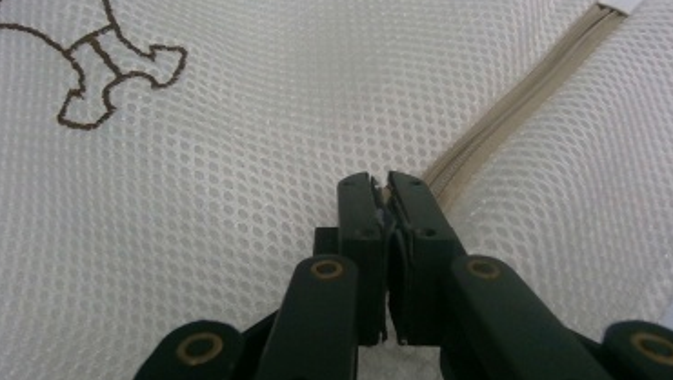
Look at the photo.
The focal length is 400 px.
Q: Give me the depth of the zipper seen at (526, 84). A rough figure will do. Answer in a sentence. Answer "missing" if you can't see it.
A: The image puts the zipper seen at (526, 84) at a depth of 14 cm.
